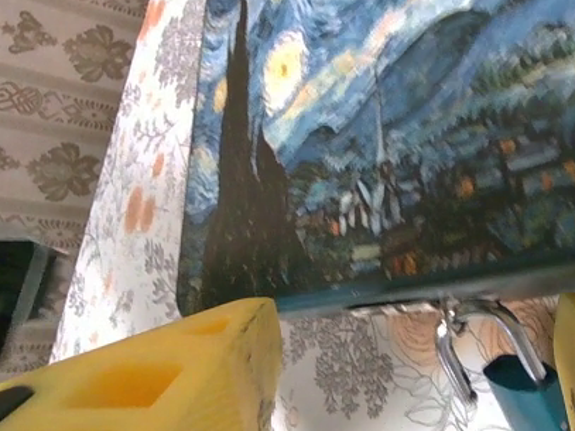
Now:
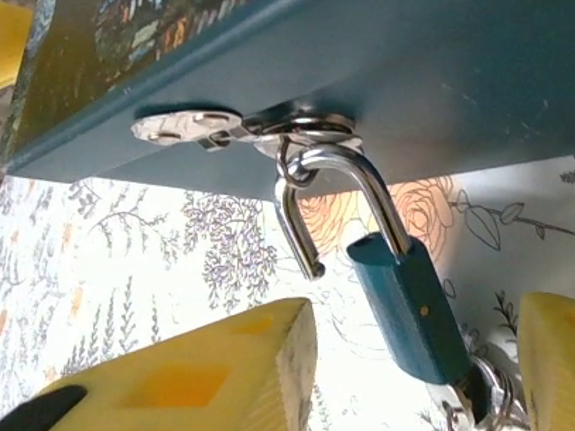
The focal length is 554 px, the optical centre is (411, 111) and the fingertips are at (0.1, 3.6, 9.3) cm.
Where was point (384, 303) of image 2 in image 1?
[528, 424]
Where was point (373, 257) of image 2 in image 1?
[513, 382]
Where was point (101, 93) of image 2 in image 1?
[321, 288]
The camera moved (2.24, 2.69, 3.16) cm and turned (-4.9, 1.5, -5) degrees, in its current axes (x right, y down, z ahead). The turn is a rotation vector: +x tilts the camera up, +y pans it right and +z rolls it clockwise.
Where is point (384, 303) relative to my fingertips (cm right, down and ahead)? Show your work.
In image 1: (528, 424)
Lens distortion: small
Corrected for the turn = (528, 424) rotated by (4.9, -1.5, 5) degrees = (484, 371)
Parallax in x = 484 - 384 = 100 px
Pixels from centre = 484 - 411 = 73 px
Depth = (focal length × move right - pixels from centre × move ahead) / parallax = (554 × 2.24 - 73 × 3.16) / 100 = (1240.96 - 230.68) / 100 = 1010.28 / 100 = 10.1 cm
Right of the camera = (x - centre x) × depth / focal length = (384 - 411) × 10.1 / 554 = -0.5 cm
Down from the camera = (y - centre y) × depth / focal length = (303 - 111) × 10.1 / 554 = 3.5 cm
Offset = (right, down, depth) - fingertips = (-0.5, 3.5, 10.1) - (0.1, 3.6, 9.3) = (-0.6, -0.1, 0.8) cm
Between the fingers? maybe
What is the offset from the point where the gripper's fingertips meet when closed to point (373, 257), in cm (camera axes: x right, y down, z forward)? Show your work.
In image 1: (513, 382)
Lens distortion: small
Corrected for the turn = (513, 382) rotated by (4.9, -1.5, 5) degrees = (474, 331)
Parallax in x = 474 - 373 = 101 px
Pixels from centre = 474 - 411 = 63 px
Depth = (focal length × move right - pixels from centre × move ahead) / parallax = (554 × 2.24 - 63 × 3.16) / 101 = (1240.96 - 199.08) / 101 = 1041.88 / 101 = 10.3 cm
Right of the camera = (x - centre x) × depth / focal length = (373 - 411) × 10.3 / 554 = -0.7 cm
Down from the camera = (y - centre y) × depth / focal length = (257 - 111) × 10.3 / 554 = 2.7 cm
Offset = (right, down, depth) - fingertips = (-0.7, 2.7, 10.3) - (0.1, 3.6, 9.3) = (-0.8, -0.9, 1.0) cm
Between the fingers? maybe
